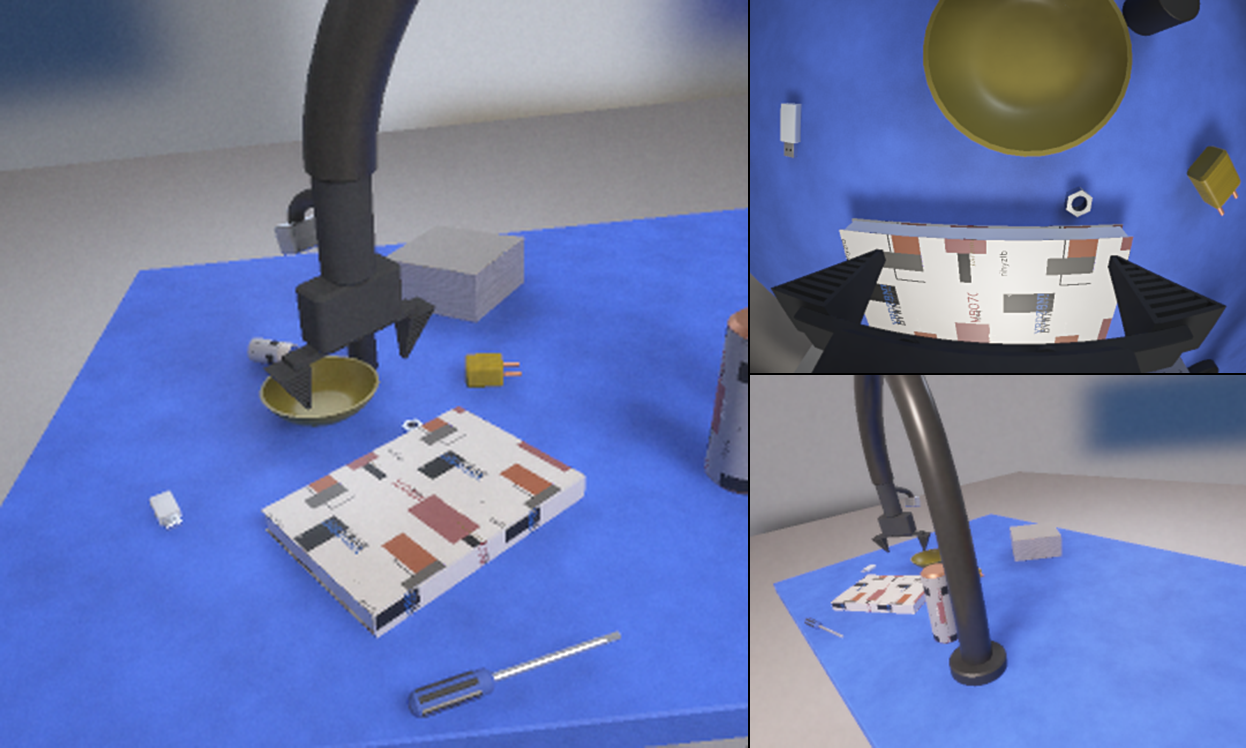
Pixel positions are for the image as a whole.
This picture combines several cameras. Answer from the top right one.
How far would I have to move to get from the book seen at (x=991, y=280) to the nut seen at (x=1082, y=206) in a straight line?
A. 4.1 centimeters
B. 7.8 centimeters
B

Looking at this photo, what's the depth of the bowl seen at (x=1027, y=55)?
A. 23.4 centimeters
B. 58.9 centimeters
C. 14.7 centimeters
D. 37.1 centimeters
C

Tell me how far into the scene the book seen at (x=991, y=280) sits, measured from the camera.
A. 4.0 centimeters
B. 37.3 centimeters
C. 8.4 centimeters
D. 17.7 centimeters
D

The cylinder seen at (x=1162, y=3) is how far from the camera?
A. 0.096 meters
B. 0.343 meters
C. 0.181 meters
A

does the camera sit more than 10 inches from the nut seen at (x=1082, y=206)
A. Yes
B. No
B

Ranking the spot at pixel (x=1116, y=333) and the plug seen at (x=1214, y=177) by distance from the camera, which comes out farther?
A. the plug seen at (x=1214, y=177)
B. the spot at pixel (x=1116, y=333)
B

